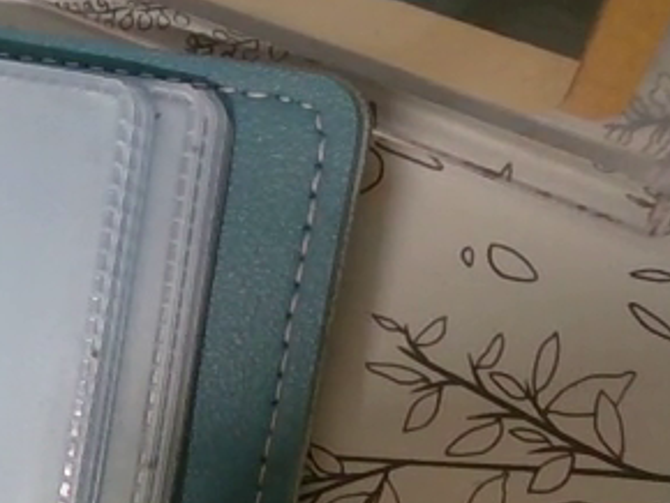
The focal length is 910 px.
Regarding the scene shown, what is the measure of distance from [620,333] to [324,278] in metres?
0.028

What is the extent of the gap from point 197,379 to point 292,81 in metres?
0.030

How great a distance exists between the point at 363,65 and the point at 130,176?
24 millimetres

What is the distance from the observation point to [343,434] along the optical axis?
9.4 centimetres

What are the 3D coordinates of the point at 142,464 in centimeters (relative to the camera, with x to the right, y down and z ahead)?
(-1.9, 2.1, 8.7)

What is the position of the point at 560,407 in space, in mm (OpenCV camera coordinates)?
(21, 15, 89)

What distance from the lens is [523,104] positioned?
0.081 m

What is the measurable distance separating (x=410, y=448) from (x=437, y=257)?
19 millimetres

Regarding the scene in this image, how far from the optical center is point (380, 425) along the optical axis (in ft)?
0.304

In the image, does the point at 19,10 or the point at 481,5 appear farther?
the point at 19,10

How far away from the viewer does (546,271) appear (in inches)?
3.53

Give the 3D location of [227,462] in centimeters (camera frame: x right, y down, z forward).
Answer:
(-1.1, 2.1, 8.7)

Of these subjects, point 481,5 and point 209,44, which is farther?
point 209,44

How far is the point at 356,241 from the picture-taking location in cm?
9.4

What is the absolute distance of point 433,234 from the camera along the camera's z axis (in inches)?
3.63

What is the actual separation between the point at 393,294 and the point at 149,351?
0.083 ft

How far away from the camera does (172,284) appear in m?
0.085

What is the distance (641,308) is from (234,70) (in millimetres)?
44

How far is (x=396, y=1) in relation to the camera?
0.079 metres

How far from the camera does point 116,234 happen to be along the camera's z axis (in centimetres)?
8.5
